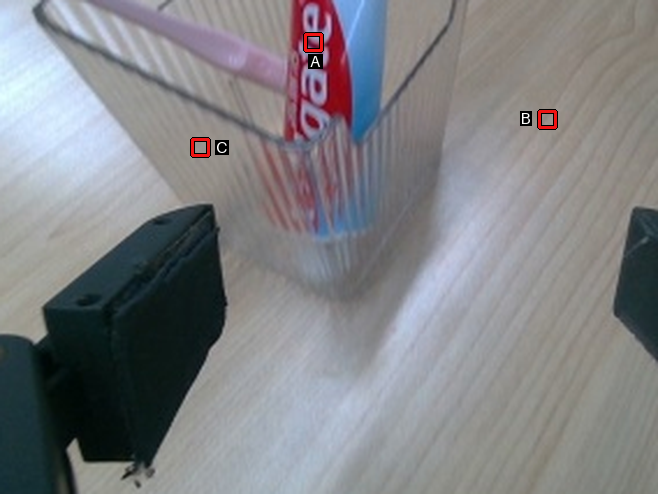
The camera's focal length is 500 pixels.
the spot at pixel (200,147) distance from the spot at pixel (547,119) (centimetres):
18
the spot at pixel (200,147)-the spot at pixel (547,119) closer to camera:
spot at pixel (200,147)
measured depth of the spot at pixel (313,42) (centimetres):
16
